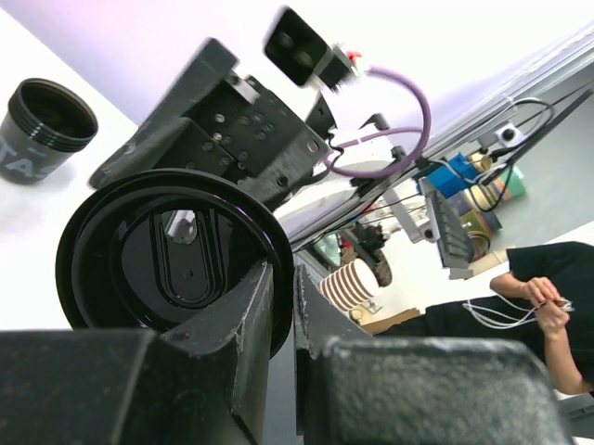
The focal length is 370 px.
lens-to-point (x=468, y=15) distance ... 65.1 cm
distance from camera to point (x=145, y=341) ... 3.4 cm
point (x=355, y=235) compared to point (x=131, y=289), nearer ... Point (x=131, y=289)
